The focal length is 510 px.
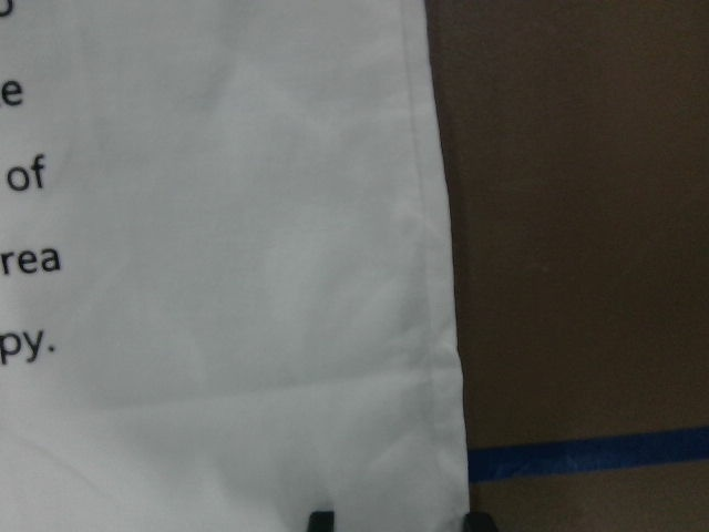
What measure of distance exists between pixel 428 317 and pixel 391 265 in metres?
0.018

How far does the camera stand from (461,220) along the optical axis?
14.0 cm

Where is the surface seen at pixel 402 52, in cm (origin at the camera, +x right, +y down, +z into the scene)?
(1.2, -5.5, 13.3)

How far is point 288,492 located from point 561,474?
79 mm

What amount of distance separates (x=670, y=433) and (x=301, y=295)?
11.3 centimetres

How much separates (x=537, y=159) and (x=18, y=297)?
14.6cm

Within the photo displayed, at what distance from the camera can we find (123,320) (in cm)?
14.1

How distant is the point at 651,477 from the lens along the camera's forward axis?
14.8cm

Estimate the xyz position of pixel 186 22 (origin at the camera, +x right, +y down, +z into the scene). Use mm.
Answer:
(-44, -62, 132)

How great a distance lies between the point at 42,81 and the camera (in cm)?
13.3

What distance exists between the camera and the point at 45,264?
139mm

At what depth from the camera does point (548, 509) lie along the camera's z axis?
0.491ft

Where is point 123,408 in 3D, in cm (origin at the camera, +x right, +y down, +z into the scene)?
(-6.5, 4.0, 14.4)

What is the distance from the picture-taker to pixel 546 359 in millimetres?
144

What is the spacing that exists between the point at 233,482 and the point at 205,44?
4.71 inches

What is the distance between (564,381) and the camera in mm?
145

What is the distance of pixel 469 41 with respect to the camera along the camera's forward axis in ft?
0.441
